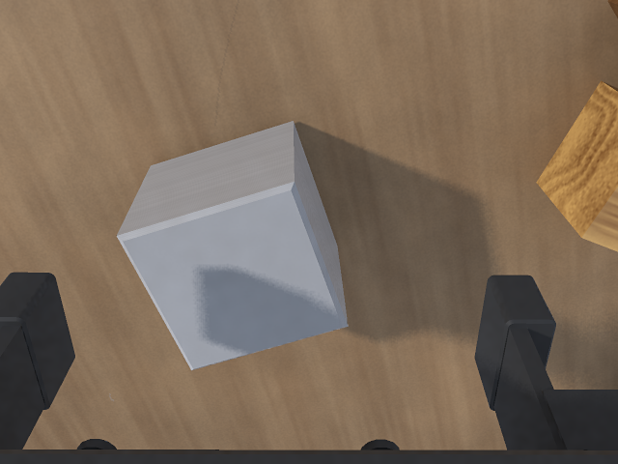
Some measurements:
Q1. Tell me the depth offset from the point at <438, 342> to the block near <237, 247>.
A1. -0.073 m

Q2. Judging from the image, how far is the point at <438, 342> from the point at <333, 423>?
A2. 0.054 m

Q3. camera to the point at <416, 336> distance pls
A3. 0.222 m

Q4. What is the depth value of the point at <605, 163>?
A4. 0.163 m

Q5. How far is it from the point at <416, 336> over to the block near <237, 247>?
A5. 0.097 m

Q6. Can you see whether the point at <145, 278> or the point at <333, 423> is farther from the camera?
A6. the point at <333, 423>

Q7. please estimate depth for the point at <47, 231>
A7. 0.197 m

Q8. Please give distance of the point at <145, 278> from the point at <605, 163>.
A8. 0.123 m

